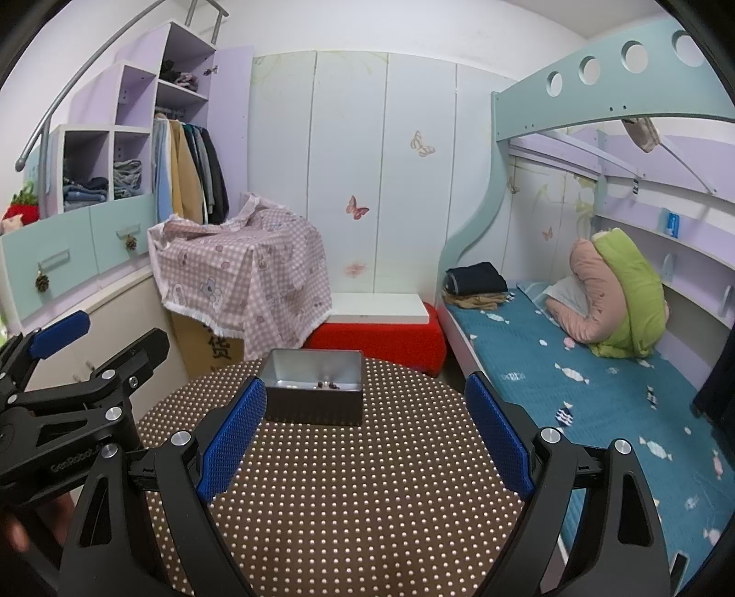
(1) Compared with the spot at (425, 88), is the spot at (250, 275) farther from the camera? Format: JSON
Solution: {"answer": false}
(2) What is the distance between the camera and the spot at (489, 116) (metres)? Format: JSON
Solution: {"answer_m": 1.26}
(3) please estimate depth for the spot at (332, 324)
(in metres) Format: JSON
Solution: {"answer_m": 1.41}
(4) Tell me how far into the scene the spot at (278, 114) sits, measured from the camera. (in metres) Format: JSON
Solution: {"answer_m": 1.28}
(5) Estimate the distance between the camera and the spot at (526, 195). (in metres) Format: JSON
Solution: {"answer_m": 1.44}
